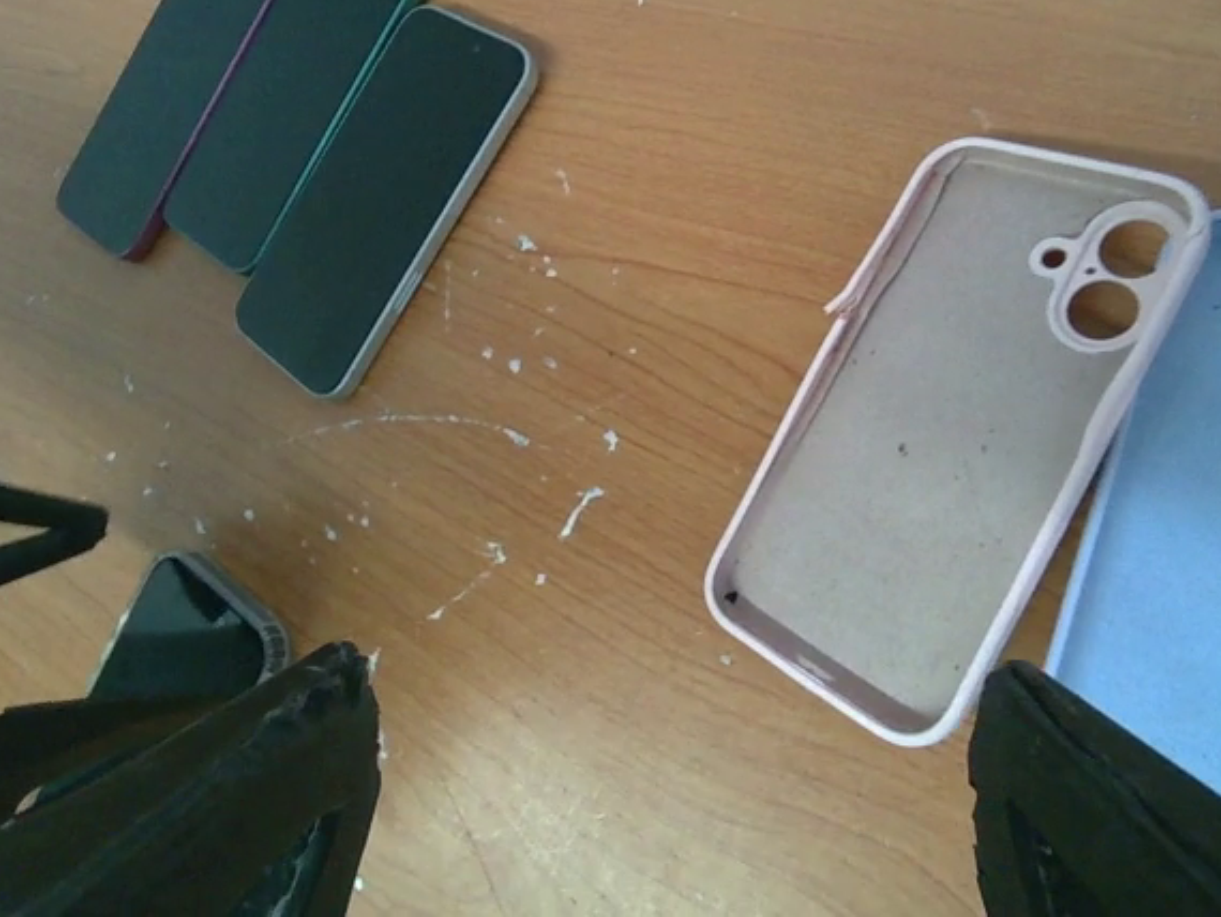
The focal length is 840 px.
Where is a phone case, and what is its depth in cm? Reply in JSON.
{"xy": [952, 418], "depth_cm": 22.0}
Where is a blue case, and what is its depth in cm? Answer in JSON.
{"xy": [1204, 628], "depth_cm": 19.4}
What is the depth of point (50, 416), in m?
0.369
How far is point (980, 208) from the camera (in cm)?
23.4
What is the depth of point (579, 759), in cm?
24.6
